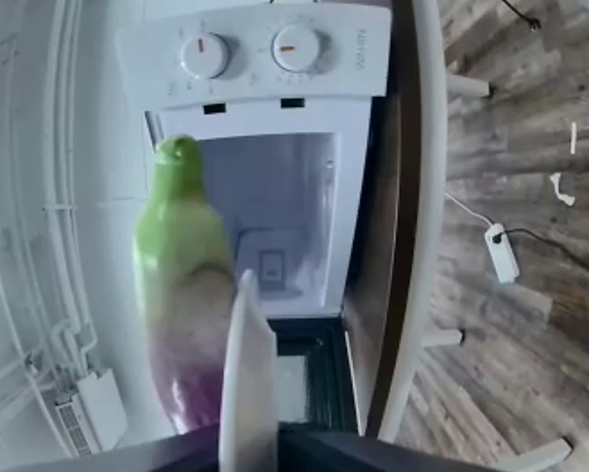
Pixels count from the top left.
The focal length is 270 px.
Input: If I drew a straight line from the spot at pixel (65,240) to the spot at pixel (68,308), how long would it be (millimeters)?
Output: 630 millimeters
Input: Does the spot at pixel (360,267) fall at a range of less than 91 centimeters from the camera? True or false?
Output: True
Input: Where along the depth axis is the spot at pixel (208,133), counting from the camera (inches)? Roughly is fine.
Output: 11 inches
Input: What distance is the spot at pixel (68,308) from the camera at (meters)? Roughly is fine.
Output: 1.91 meters
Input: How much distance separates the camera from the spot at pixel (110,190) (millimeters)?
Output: 2325 millimeters
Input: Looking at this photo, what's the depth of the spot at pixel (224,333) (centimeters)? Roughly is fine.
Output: 9 centimeters
